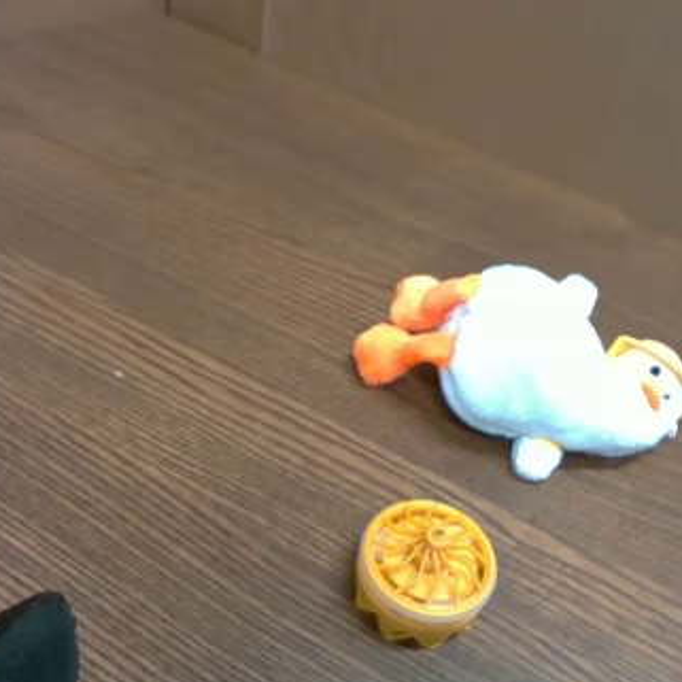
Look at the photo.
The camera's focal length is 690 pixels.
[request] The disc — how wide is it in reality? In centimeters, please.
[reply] 5.1
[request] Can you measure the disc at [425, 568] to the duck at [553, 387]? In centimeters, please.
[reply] 10.6
